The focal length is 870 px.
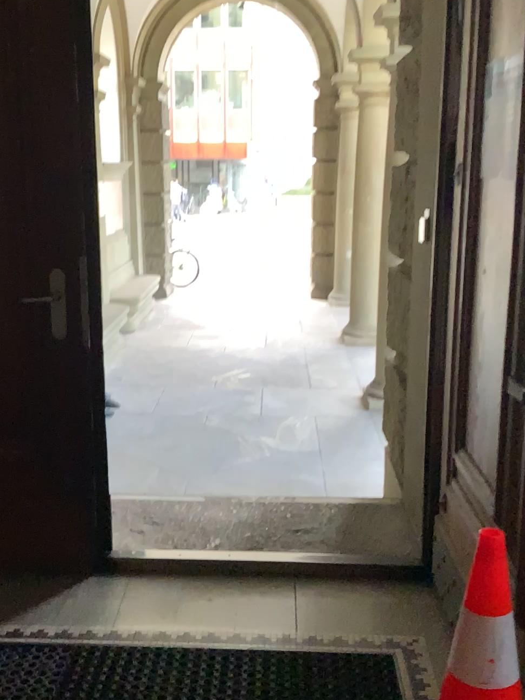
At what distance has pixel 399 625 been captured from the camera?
9.30ft

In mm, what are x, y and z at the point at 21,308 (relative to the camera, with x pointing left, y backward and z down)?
(838, -2985, -143)

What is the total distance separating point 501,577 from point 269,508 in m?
2.03

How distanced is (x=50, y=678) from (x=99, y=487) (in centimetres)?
80

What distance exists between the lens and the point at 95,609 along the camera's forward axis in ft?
9.59

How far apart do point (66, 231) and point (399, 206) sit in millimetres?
1260

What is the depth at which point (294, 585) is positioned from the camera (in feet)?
10.3

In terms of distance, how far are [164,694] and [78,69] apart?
1961 mm

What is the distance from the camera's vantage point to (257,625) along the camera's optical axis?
2.83 m

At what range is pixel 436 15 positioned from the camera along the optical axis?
3.05m

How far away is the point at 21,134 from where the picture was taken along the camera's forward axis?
2.86m

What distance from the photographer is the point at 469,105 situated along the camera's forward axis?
7.70 ft

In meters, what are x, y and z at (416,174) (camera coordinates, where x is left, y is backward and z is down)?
(-0.57, -3.25, -0.65)

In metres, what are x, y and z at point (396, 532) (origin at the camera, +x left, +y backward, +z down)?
(-0.52, -3.40, 0.71)

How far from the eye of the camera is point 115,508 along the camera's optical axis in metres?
3.71

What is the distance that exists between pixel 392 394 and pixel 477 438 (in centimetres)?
109

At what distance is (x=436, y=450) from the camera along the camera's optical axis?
3026mm
